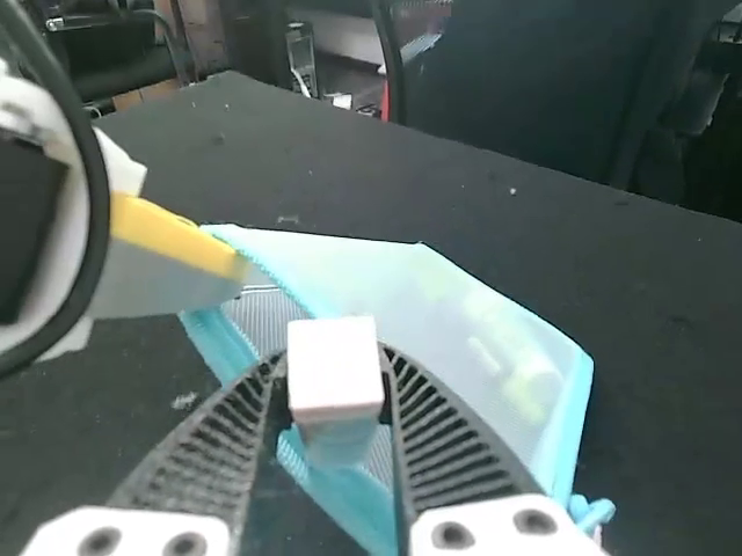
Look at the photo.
The pink eraser at (336, 368) has a width of 20 mm.
From where the picture was taken, the pink eraser at (336, 368) is about 116 mm away.
